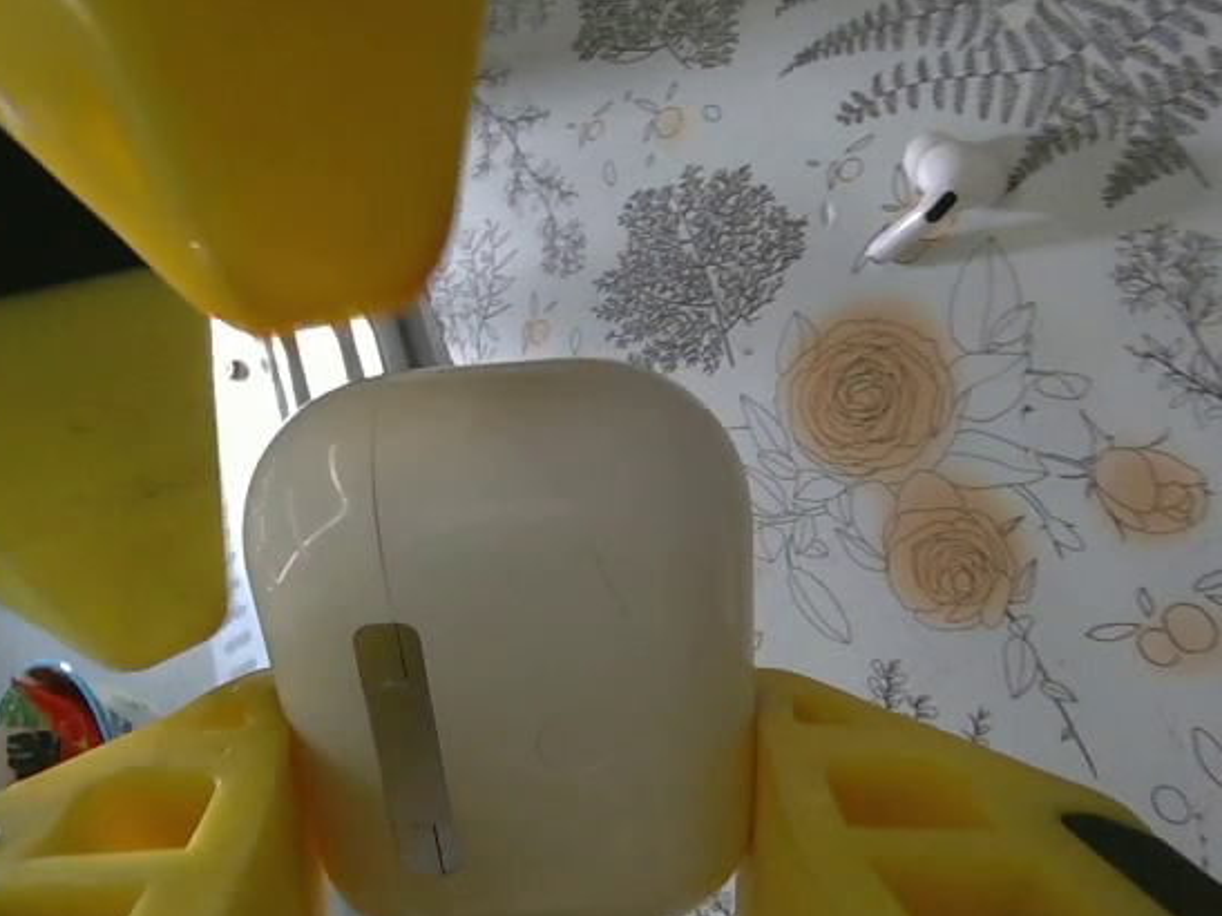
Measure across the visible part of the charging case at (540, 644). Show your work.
Real size ≈ 4.1 cm
Endpoints: (271, 650), (751, 640)
Size in the image = √((751 − 271)² + (650 − 640)²) = 480 px
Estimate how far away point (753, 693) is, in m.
0.081
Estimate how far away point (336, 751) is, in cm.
7.5
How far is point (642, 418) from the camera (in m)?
0.069
